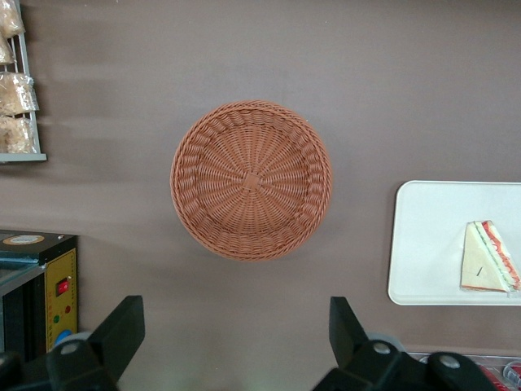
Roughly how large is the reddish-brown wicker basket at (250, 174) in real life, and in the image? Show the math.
Physical size ≈ 29.1 cm
Edges: (170, 180), (331, 180)
Size in pixels = 331 − 170 = 161 px
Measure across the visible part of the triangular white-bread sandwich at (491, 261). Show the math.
Physical size ≈ 12.8 cm
Edges: (490, 290), (494, 227)
Size in pixels = √((494 − 490)² + (290 − 227)²) = 63 px
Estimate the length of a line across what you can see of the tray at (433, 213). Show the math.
Physical size ≈ 26.4 cm
Edges: (454, 182), (454, 304)
Size in pixels = 304 − 182 = 122 px
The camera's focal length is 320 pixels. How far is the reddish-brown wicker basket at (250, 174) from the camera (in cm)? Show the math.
Distance = focal length × physical size / size in pixels = 320 × 29.1 / 161 = 57.8 cm
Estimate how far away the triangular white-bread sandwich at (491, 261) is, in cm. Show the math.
Distance = focal length × physical size / size in pixels = 320 × 12.8 / 63 = 65.0 cm
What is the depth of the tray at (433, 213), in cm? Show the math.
Distance = focal length × physical size / size in pixels = 320 × 26.4 / 122 = 69.2 cm
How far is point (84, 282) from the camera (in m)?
0.65
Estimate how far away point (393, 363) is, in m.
0.10
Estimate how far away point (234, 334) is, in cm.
67.8
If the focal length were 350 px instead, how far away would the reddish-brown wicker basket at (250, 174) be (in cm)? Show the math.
Distance = focal length × physical size / size in pixels = 350 × 29.1 / 161 = 63.3 cm
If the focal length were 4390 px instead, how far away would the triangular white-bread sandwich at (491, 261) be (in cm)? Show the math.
Distance = focal length × physical size / size in pixels = 4390 × 12.8 / 63 = 891.9 cm
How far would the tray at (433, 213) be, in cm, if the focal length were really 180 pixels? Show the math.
Distance = focal length × physical size / size in pixels = 180 × 26.4 / 122 = 39.0 cm
